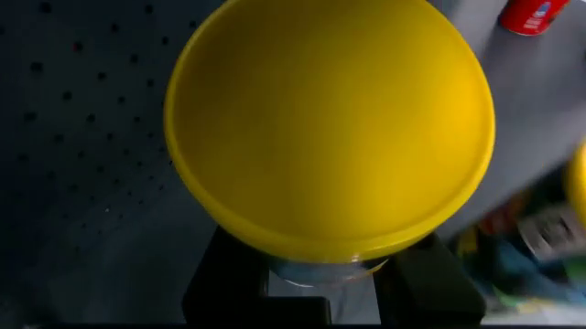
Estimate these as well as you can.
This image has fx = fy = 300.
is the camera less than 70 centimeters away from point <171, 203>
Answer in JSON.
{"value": true}
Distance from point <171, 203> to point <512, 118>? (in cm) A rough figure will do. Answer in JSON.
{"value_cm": 42}
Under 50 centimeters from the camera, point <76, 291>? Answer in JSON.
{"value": true}
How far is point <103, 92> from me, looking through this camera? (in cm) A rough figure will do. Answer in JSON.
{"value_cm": 24}
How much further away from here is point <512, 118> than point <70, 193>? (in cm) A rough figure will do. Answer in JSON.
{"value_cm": 10}
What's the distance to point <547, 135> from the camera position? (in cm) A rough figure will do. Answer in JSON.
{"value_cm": 36}
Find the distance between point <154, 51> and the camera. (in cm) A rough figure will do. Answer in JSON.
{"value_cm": 25}
